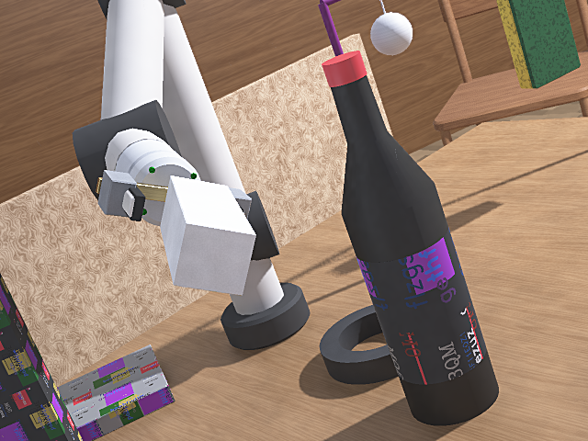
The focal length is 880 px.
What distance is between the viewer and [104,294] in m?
1.351

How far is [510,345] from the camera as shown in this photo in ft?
2.588

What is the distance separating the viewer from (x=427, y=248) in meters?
0.663

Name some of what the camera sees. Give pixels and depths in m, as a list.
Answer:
- box [117, 394]: 0.929 m
- bottle [409, 261]: 0.662 m

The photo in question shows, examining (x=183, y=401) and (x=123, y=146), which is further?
(x=183, y=401)

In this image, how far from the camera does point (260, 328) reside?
0.948 meters

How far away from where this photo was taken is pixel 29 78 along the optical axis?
328.2cm

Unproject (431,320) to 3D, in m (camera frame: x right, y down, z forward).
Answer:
(0.105, 0.076, 0.678)

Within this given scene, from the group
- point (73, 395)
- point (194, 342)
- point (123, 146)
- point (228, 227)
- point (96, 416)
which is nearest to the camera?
point (228, 227)

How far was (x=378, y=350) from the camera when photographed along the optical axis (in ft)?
2.670

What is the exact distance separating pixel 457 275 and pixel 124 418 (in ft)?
1.320

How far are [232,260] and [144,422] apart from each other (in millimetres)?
406

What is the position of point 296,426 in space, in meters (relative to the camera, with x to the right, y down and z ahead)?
(0.002, 0.184, 0.787)

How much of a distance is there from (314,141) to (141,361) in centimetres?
69.1

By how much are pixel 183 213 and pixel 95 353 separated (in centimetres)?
84.7

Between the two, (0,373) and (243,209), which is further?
(0,373)

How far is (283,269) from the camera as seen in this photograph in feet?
3.809

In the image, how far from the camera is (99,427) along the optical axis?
35.26 inches
